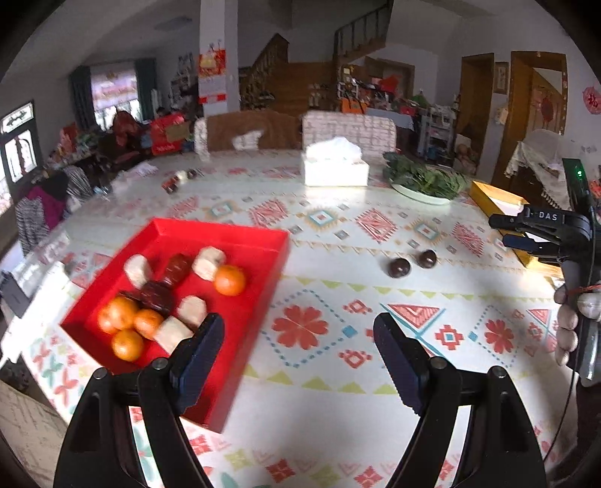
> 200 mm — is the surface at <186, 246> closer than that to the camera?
No.
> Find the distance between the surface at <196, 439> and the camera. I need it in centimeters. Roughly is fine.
13 cm.
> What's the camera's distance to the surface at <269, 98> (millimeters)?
3183 mm.
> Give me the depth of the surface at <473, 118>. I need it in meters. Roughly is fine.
2.28 m.
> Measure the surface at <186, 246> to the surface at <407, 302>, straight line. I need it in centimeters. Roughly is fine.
31 cm.
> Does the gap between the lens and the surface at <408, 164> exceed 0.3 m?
Yes.
